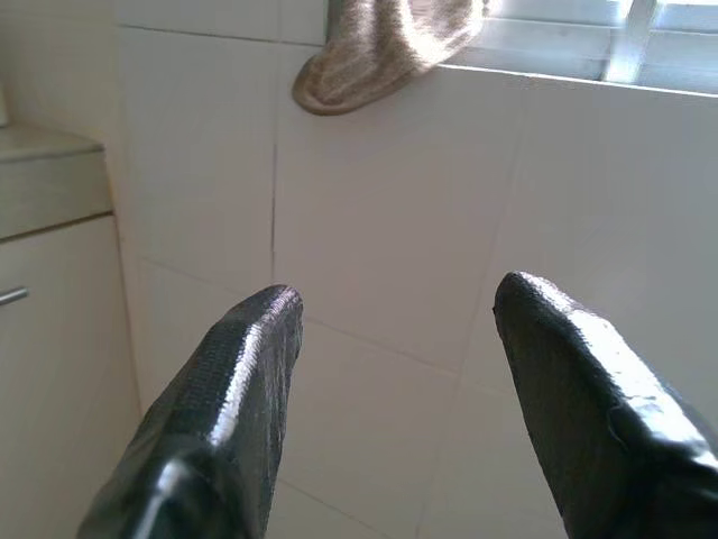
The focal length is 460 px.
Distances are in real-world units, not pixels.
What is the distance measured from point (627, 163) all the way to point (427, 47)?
5.76 inches

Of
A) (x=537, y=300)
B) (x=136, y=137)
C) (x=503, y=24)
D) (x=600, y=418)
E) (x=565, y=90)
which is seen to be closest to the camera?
(x=600, y=418)

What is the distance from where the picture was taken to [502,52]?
360mm

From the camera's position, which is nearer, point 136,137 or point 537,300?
point 537,300

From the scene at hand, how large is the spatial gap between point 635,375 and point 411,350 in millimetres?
332

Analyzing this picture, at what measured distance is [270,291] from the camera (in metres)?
0.097

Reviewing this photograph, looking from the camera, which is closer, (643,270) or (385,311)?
(643,270)

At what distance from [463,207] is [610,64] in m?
0.148

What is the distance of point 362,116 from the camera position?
1.127 ft

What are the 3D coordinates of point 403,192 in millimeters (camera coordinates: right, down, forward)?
(33, -54, 348)

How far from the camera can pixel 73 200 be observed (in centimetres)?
46.3

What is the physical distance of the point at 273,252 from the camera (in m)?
0.426

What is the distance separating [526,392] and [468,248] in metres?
0.261

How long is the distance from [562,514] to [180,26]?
454 millimetres

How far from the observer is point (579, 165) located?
0.960 ft

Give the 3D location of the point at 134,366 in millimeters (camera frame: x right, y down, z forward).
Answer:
(-298, 135, 596)

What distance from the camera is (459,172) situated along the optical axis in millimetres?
325

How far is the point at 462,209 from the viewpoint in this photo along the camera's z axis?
333 millimetres

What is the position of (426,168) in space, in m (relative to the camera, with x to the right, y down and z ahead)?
(0.049, -0.070, 0.335)

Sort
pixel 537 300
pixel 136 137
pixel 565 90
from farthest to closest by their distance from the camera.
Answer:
1. pixel 136 137
2. pixel 565 90
3. pixel 537 300

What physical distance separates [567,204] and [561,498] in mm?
266

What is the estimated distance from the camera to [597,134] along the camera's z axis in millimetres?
283

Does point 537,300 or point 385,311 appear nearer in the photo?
point 537,300
